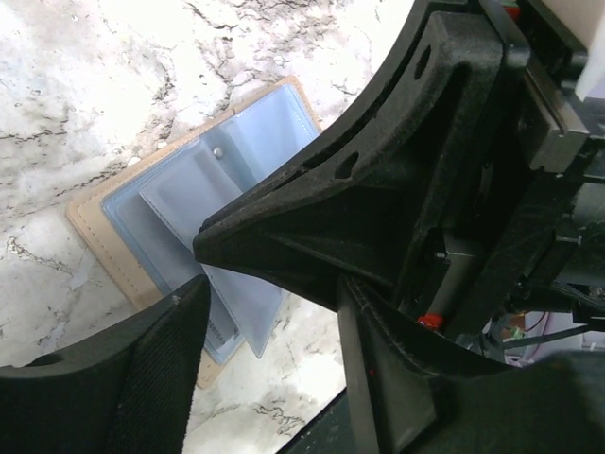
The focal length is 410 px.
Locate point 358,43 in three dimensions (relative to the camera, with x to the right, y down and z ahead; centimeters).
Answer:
(4.3, -14.1, 31.7)

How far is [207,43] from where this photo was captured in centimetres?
21.7

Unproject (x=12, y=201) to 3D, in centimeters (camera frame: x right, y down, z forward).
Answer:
(-10.8, -0.9, 14.9)

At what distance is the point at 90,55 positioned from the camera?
0.569 ft

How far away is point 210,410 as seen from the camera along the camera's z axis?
0.658 feet

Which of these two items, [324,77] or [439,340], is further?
[324,77]

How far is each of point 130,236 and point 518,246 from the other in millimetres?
150

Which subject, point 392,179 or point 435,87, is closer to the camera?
point 435,87

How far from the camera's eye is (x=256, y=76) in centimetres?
24.0

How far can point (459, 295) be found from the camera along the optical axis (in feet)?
0.395

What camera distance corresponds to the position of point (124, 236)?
17.6 centimetres

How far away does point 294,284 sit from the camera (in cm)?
15.7

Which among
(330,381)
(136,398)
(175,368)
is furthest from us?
(330,381)

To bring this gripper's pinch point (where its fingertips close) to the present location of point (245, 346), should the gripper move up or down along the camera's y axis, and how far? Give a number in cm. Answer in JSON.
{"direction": "down", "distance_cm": 4.4}

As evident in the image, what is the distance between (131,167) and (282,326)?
0.396 feet

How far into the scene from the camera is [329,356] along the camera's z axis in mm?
265

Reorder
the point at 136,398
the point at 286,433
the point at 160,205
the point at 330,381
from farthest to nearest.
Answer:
the point at 330,381 → the point at 286,433 → the point at 160,205 → the point at 136,398

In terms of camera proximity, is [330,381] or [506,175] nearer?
[506,175]

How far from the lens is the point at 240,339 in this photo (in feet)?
0.709

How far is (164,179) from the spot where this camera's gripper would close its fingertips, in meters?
0.078

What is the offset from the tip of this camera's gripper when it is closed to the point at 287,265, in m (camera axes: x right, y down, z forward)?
(0.005, -0.006, 0.007)

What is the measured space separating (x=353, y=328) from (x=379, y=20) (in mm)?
309

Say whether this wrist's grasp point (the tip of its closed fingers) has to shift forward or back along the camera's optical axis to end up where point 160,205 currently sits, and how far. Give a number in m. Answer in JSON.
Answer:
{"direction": "forward", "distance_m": 0.035}

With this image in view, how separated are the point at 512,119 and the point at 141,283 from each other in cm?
15.6

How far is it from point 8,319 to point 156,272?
0.190ft

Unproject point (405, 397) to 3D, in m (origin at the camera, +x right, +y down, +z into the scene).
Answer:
(0.015, 0.026, 0.061)

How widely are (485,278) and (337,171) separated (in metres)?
0.049
